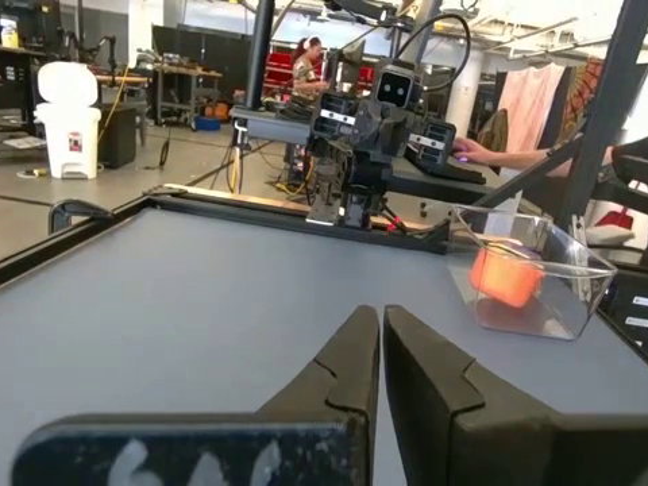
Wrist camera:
What's the depth to the table @ x=311, y=297, in m?
about 0.540 metres
The basket @ x=540, y=276 closer than 0.2 metres to the lens?
no
How much distance separates the camera from the spot at x=253, y=70, in m?
about 1.189 metres
From the camera, how far is the orange cup @ x=505, y=274, in m?
about 0.496 metres
Estimate depth: the spot at x=633, y=412. In m, please.
about 0.400 metres
How far away does the spot at x=120, y=141 sit from the point where this was shot, in m?
about 4.305 metres
Let me check the distance from the table @ x=311, y=297 to the orange cup @ x=505, y=274. In m, please.
about 0.231 metres
Between the spot at x=123, y=307 and the basket @ x=540, y=276, what's the distance, in m?
about 0.458 metres
